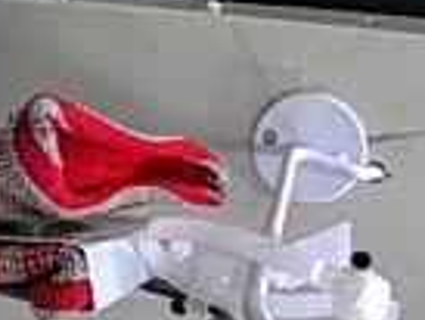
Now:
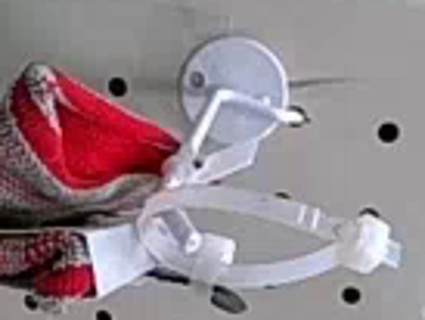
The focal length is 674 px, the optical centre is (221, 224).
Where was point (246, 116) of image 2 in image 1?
[324, 174]
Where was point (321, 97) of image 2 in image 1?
[401, 152]
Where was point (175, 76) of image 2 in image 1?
[246, 134]
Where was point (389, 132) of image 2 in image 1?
out of view
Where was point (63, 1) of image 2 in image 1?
[127, 60]
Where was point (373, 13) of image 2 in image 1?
out of view
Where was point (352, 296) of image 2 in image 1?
out of view
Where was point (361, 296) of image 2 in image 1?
out of view
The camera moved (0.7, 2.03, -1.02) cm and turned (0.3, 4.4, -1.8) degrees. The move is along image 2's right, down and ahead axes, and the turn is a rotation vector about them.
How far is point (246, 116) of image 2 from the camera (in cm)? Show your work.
Same point in image 1: (324, 174)
Lens distortion: small
Without the rotation = (324, 174) rotated by (-0.3, -4.4, 1.8) degrees = (273, 180)
Shift in y = 180 − 116 = 64 px
Pixels from centre = 180 − 224 = -44 px
Depth = (focal length × move down − pixels from centre × move ahead) ÷ shift = (674 × 2.03 − (-44) × (-1.02)) ÷ 64 = (1368.22 − 44.88) ÷ 64 = 1323.34 ÷ 64 = 20.7 cm
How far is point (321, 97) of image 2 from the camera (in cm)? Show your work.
Same point in image 1: (401, 152)
Lens distortion: small
Without the rotation = (401, 152) rotated by (-0.3, -4.4, 1.8) degrees = (349, 162)
Shift in y = 162 − 97 = 65 px
Pixels from centre = 162 − 224 = -62 px
Depth = (focal length × move down − pixels from centre × move ahead) ÷ shift = (674 × 2.03 − (-62) × (-1.02)) ÷ 65 = (1368.22 − 63.24) ÷ 65 = 1304.98 ÷ 65 = 20.1 cm
